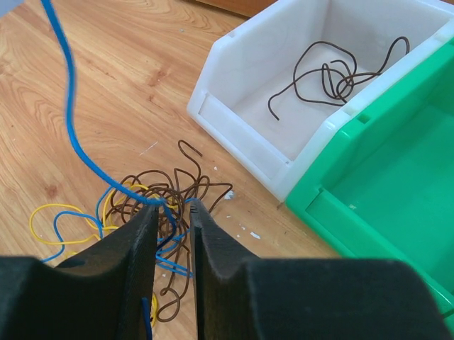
The lateral move that lines the hand up with the white bin at pixel column 347, row 17 is 6.0 inches to the right.
Along where the gripper points, the separation between its tips and the white bin at pixel column 347, row 17 is 8.0 inches.
The z-distance from the camera to the green bin at pixel column 389, row 195 is 9.3 inches.
Measured sideways from the fingers, the position of the green bin at pixel column 389, row 195 is 6.5 inches to the right.
